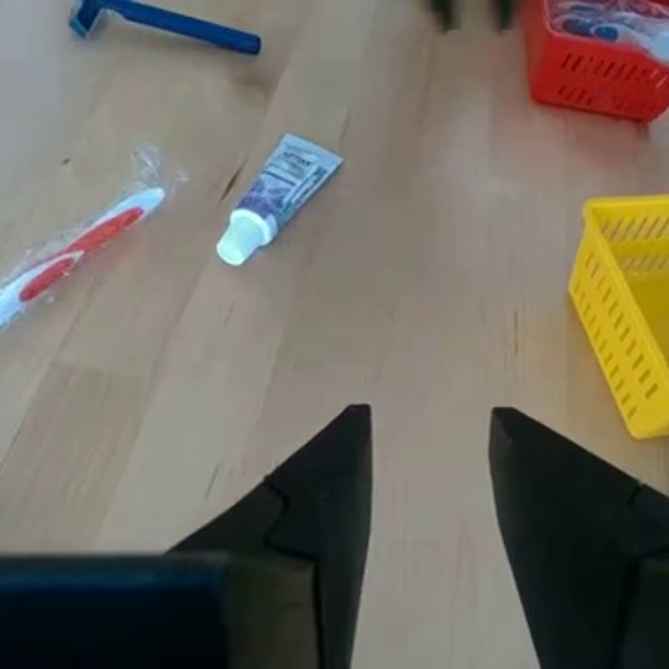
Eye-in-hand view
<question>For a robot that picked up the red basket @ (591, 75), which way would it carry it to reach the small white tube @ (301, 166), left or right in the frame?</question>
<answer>left</answer>
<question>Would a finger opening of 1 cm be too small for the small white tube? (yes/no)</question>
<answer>yes</answer>
